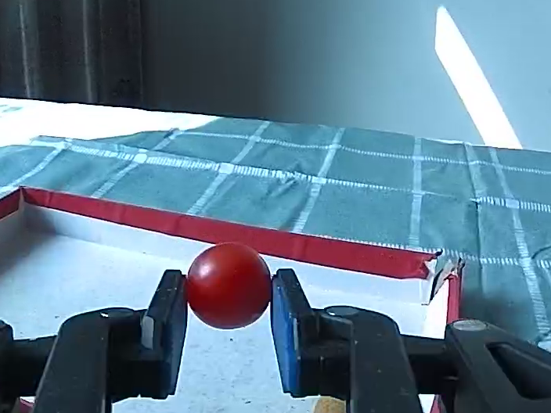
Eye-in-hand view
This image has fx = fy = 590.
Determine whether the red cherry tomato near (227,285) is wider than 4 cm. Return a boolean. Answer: false
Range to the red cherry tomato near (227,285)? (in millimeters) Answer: ~119 mm
